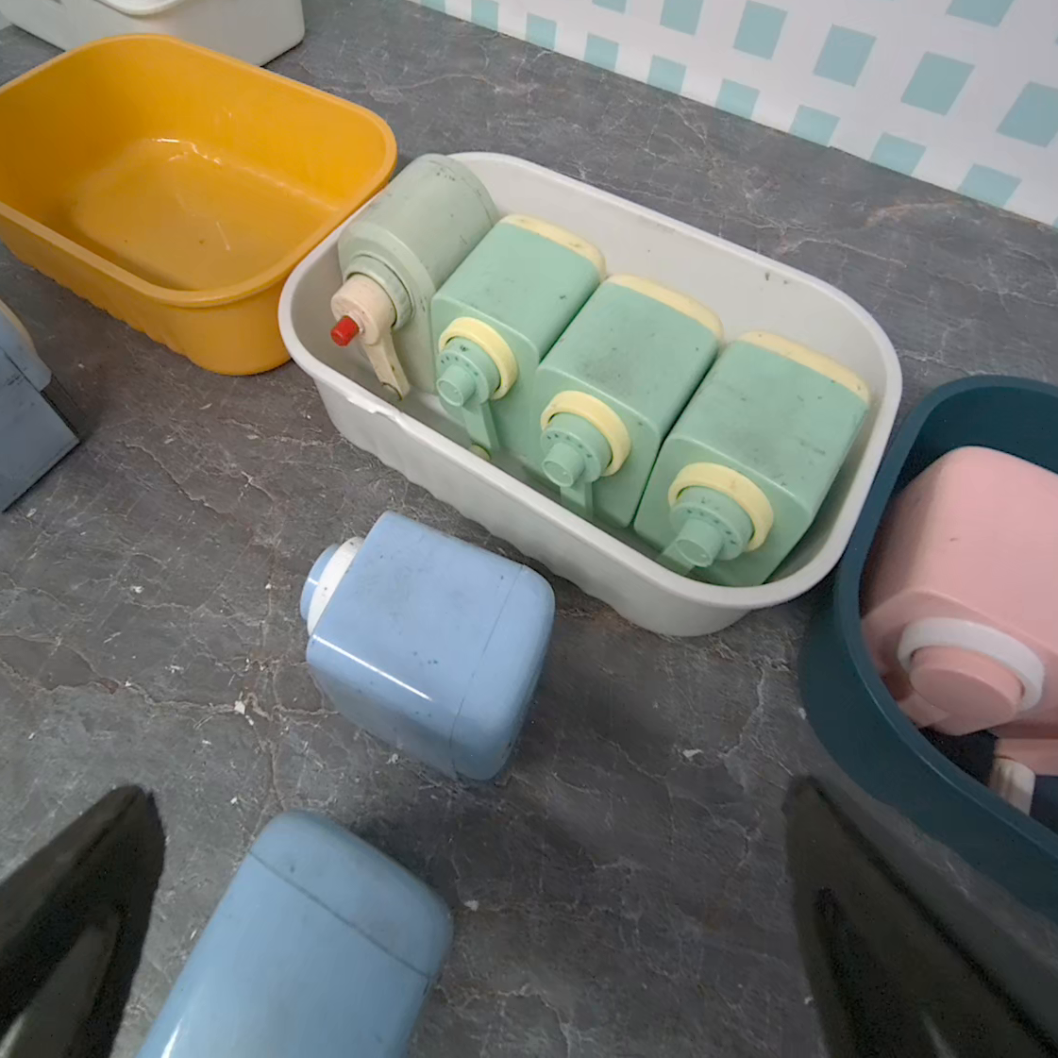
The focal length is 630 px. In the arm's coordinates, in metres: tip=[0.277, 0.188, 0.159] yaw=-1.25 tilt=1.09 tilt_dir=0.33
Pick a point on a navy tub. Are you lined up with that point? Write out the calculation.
Navy tub: at (866, 711)
Where the gripper would land if lowered straight down: (470, 910)
Offset right in the image ≈ 0.121 m
Offset up in the image ≈ 0.046 m
Image right, in the arm's axes = (cos(yaw), sin(yaw)) = (cos(-1.25), sin(-1.25)) = (0.315, -0.949)
Image up, in the arm's axes = (-sin(yaw), cos(yaw)) = (0.949, 0.315)
Move = offset right × image right + offset up × image up = 0.121 × (0.315, -0.949) + 0.046 × (0.949, 0.315) = (0.082, -0.100) m
New position = tip + move = (0.277, 0.188) + (0.082, -0.100) = (0.359, 0.088) m
Distance to move = √(0.082² + (-0.100)²) = 0.129 m
Lined up (within 0.02 m)? 0.129 ≥ 0.02, so no
